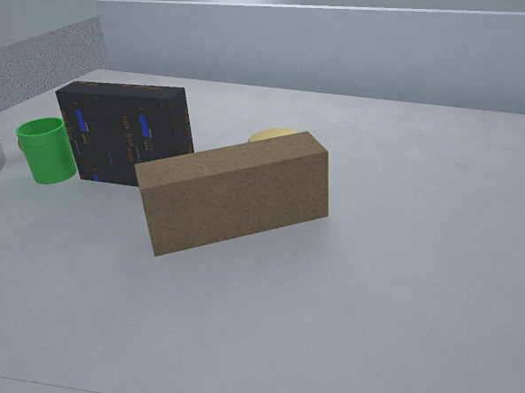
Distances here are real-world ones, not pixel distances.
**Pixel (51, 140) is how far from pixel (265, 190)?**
33.7cm

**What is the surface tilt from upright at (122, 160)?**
0°

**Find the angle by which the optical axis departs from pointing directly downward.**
59°

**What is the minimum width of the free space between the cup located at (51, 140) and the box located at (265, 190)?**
20.3cm

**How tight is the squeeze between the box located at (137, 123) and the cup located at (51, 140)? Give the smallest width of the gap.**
1.7cm

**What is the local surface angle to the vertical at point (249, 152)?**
90°

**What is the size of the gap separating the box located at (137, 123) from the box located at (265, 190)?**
6.6cm

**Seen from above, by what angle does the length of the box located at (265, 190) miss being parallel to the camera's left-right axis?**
17°

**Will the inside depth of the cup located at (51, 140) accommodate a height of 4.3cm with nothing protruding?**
yes

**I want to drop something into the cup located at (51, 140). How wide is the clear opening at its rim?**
6.0cm

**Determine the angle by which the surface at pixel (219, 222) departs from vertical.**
0°

